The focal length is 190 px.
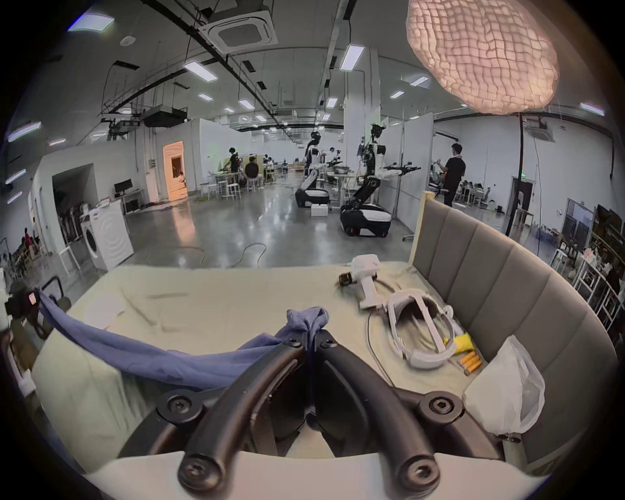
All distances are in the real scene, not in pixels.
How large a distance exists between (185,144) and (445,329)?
7987mm

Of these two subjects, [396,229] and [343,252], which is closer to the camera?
[343,252]

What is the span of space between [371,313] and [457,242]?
422mm

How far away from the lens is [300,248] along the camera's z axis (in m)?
2.165

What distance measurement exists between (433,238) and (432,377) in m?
0.570

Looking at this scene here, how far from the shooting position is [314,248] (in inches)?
85.34

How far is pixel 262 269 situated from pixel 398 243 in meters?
1.991

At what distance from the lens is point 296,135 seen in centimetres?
613.3

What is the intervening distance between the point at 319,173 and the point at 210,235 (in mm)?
2538

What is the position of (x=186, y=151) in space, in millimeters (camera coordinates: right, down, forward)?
(-4625, -3632, 5121)

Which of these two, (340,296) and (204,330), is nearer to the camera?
(204,330)

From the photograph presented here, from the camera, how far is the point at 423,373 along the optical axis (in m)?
0.380

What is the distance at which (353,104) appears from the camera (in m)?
4.502

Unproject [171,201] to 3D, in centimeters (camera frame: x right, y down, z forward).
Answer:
(-517.5, -181.5, 535.3)

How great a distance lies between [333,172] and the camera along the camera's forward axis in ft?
12.025

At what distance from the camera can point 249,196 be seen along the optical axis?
5.102 meters

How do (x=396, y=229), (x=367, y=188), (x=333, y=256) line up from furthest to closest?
(x=396, y=229) → (x=367, y=188) → (x=333, y=256)

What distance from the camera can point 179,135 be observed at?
15.704ft

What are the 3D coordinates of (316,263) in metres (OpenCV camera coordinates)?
(0.043, 0.134, 1.844)

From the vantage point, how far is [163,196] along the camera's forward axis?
215.97 inches

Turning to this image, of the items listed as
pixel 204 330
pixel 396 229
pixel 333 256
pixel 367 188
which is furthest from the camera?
pixel 396 229

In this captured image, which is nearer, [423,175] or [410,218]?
[423,175]

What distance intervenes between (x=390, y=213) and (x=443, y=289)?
303.5 cm
